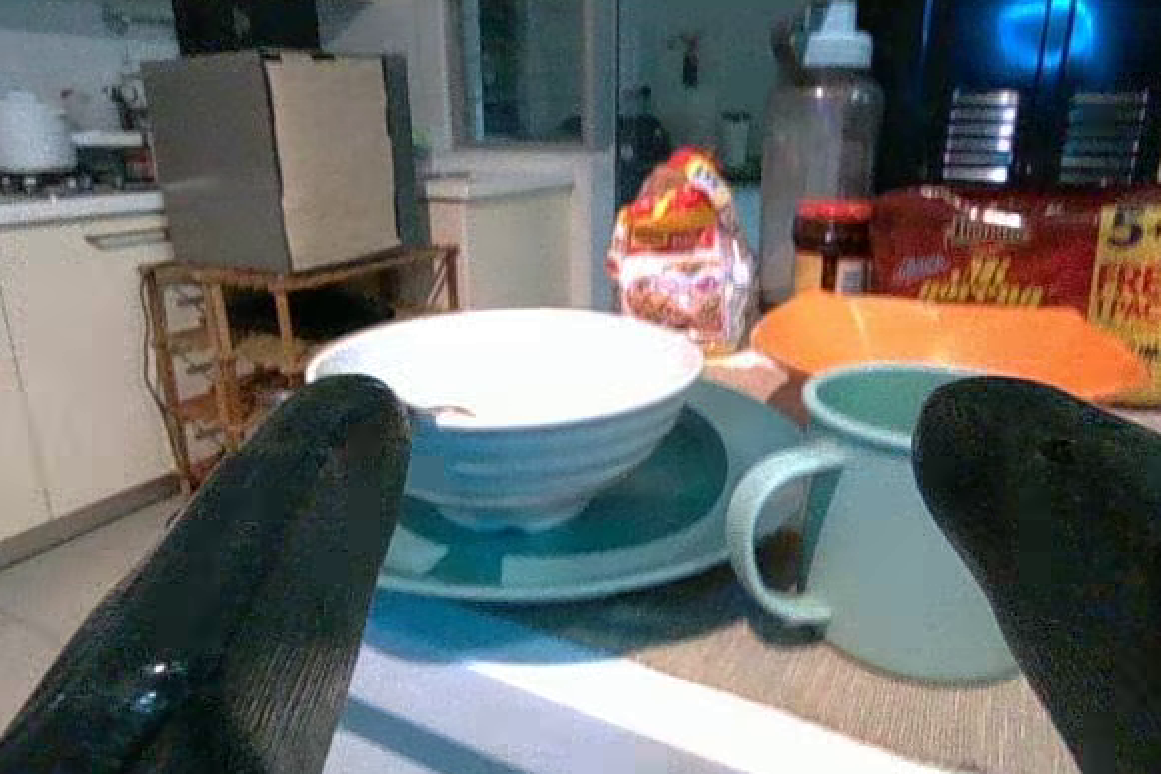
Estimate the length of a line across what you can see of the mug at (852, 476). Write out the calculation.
Physical size ≈ 9.6 cm
Opposite edges: (837, 371), (882, 669)
Apparent size = sqrt((882 - 837)^2 + (669 - 371)^2) = 301 px
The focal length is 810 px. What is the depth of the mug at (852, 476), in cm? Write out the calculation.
Depth = focal length * physical size / apparent size = 810 * 9.6 / 301 = 25.8 cm
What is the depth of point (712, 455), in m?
0.365
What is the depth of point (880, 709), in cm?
23.4
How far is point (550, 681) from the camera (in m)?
0.247
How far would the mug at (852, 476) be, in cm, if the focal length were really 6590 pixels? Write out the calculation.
Depth = focal length * physical size / apparent size = 6590 * 9.6 / 301 = 210.2 cm
